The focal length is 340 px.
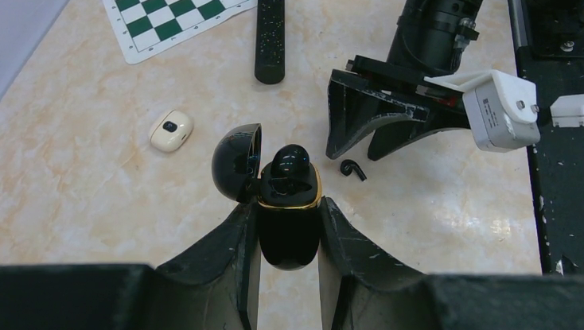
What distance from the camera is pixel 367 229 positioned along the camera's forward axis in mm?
350

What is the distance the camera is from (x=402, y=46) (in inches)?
10.84

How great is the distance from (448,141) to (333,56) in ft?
0.607

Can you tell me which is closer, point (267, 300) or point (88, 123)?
point (267, 300)

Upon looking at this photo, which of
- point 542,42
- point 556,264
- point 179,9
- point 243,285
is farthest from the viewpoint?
point 179,9

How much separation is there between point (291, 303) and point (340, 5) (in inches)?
16.22

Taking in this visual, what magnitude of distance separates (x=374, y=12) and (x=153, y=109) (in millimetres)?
336

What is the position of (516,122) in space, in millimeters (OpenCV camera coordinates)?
(136, -26, 208)

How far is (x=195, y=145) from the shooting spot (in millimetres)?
422

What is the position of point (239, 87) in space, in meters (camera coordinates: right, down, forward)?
(-0.069, -0.104, 0.455)

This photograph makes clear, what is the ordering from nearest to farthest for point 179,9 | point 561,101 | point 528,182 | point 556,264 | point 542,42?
point 561,101
point 556,264
point 528,182
point 542,42
point 179,9

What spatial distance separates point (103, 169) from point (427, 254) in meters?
0.385

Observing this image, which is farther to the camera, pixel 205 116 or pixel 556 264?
pixel 205 116

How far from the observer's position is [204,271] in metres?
0.072

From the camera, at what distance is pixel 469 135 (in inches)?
15.12

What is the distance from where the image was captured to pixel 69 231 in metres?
0.389

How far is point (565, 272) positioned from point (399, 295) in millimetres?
364

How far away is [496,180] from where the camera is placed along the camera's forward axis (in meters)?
0.357

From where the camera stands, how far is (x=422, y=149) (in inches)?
15.08

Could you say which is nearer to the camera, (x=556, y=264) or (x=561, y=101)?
(x=561, y=101)

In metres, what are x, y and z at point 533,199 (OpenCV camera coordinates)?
(0.246, 0.035, 0.350)

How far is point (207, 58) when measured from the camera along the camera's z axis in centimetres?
48.6

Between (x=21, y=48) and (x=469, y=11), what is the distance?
0.650m
